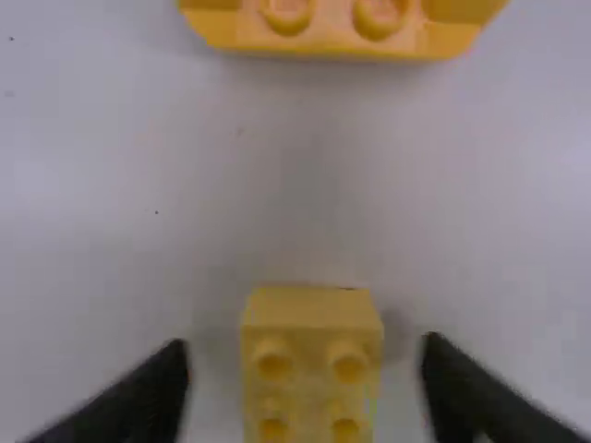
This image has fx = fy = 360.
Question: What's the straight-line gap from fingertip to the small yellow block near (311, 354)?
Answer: It measures 1.7 centimetres.

